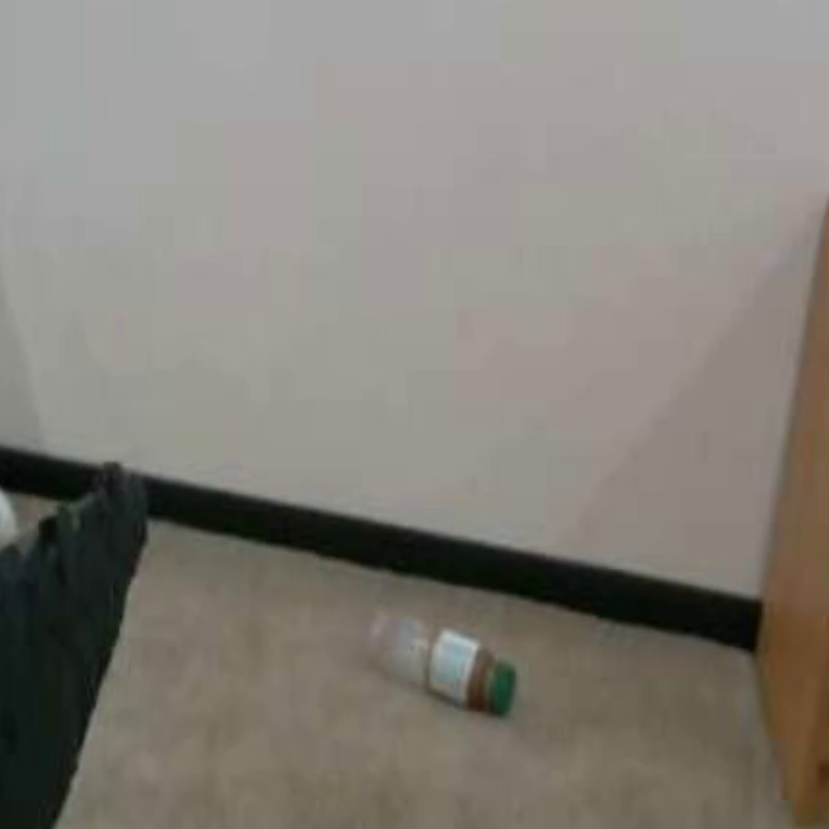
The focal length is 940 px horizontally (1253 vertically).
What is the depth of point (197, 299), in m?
1.219
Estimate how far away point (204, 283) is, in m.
1.210
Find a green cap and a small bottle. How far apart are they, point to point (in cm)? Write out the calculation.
Green cap: pixel (501, 683), depth ≈ 100.8 cm
Small bottle: pixel (445, 664), depth ≈ 101.4 cm
Difference in the image plane ≈ 6.2 cm
Depth difference = 101.4 − 100.8 = 0.6 cm
Straight-line distance = √(difference in the image plane² + depth difference²) = √(6.2² + 0.6²) = 6.2 cm
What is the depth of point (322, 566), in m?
1.250
